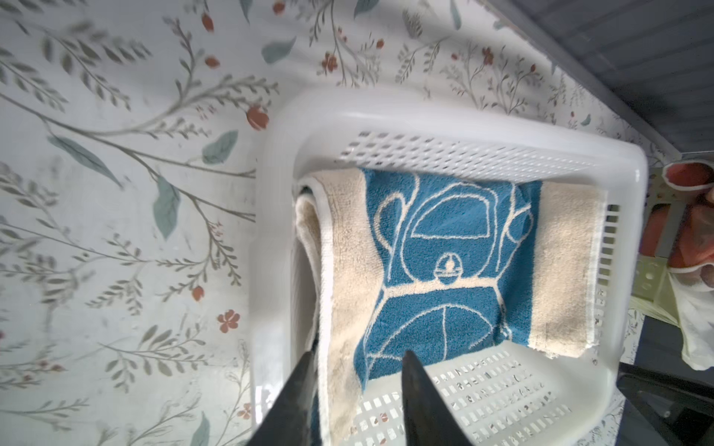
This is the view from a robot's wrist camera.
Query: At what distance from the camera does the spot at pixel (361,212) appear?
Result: about 15.6 cm
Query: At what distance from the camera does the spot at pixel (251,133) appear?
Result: about 19.1 cm
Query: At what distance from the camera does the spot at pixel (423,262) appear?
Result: about 23.4 cm
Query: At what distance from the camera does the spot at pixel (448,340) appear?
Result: about 25.9 cm
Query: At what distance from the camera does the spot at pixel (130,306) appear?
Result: about 17.3 cm
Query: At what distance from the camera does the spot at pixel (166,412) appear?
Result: about 19.0 cm
